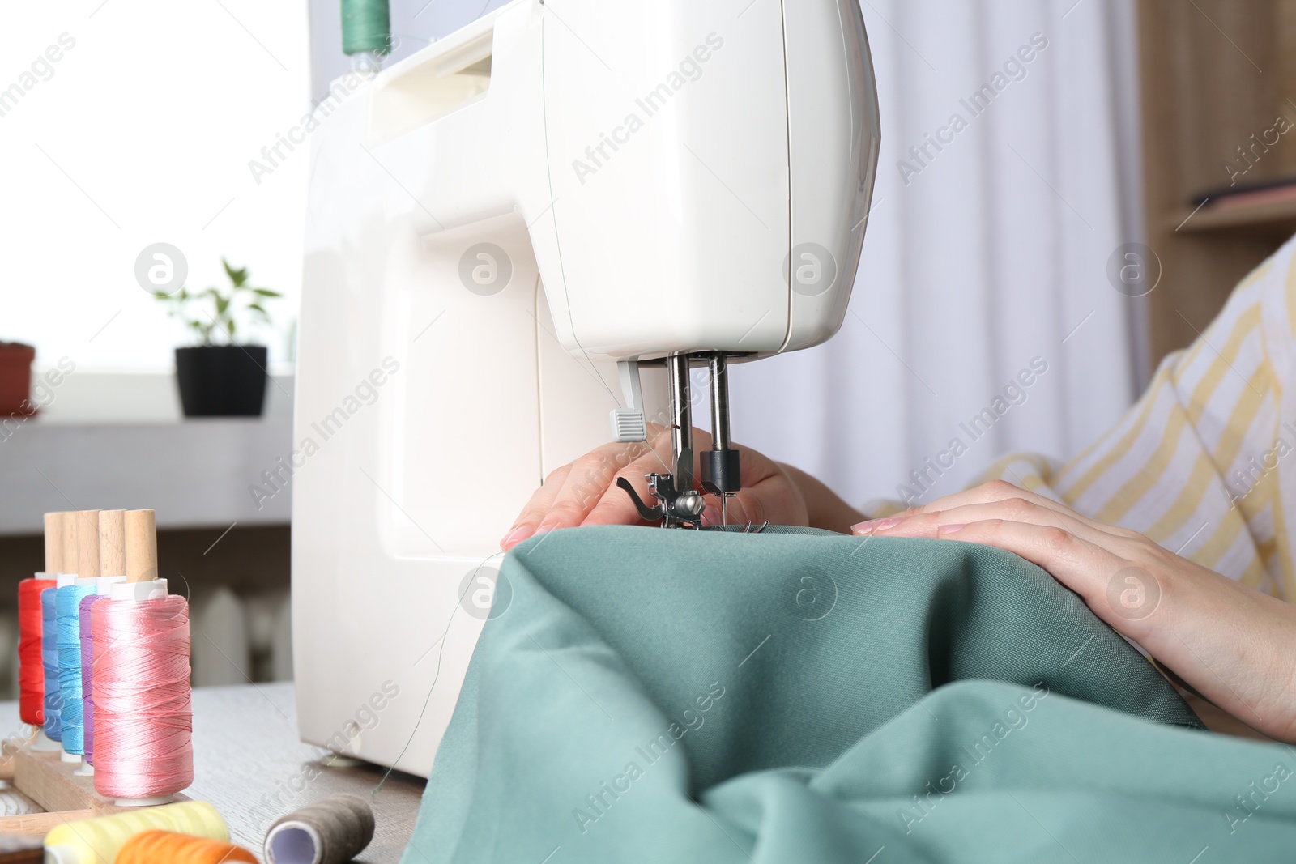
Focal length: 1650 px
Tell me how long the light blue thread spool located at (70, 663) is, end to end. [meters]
0.056 m.
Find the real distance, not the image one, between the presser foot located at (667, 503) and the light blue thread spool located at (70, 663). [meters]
Best guess: 0.212 m.
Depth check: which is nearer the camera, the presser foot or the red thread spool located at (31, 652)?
The presser foot is closer to the camera.
